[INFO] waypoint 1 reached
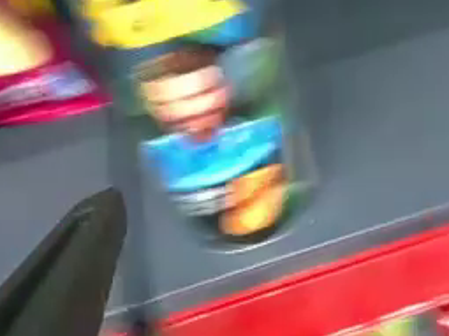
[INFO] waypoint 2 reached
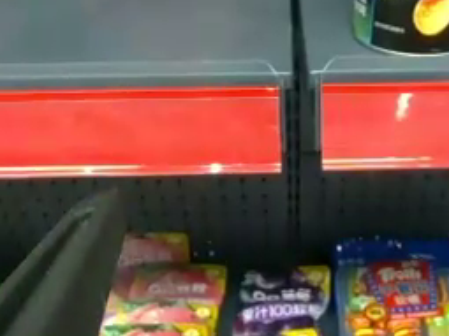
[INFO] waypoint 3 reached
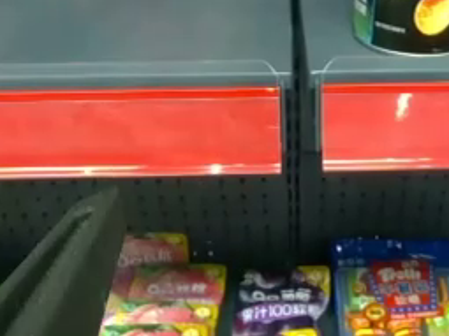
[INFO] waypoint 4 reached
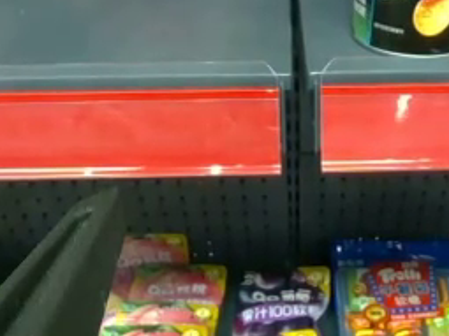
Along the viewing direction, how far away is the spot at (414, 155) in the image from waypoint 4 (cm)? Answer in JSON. {"estimate_cm": 25.5}
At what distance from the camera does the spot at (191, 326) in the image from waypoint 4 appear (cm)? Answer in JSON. {"estimate_cm": 61.6}
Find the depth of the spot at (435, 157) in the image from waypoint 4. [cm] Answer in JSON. {"estimate_cm": 25.4}
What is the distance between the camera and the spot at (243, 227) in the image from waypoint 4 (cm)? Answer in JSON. {"estimate_cm": 70.6}
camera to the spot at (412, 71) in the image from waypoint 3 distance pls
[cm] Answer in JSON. {"estimate_cm": 25.4}
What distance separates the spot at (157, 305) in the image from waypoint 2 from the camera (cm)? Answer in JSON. {"estimate_cm": 65.9}
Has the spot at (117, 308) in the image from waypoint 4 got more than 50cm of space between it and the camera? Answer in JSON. {"estimate": true}
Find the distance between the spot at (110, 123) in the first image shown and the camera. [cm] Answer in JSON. {"estimate_cm": 37.1}
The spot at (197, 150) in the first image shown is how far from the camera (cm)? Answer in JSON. {"estimate_cm": 22.5}
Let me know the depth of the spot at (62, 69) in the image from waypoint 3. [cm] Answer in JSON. {"estimate_cm": 27.4}
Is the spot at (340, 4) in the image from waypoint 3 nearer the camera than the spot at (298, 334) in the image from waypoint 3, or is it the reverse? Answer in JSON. {"estimate": "spot at (340, 4) in the image from waypoint 3"}
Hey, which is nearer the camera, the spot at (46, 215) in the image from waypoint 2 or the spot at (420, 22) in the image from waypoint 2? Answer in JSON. {"estimate": "spot at (420, 22) in the image from waypoint 2"}
